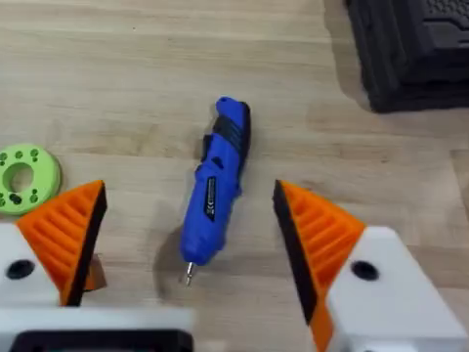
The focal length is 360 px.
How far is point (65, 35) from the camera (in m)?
0.511
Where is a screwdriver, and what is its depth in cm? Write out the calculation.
Location: (217, 191)
Opposite edges: (199, 265), (236, 100)
Size in pixels = √((236 - 199)² + (265 - 100)²) = 169 px
Physical size ≈ 20.0 cm
Distance from the camera = focal length × physical size / size in pixels = 360 × 20.0 / 169 = 42.6 cm
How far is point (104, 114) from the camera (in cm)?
47.4
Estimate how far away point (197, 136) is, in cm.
46.4
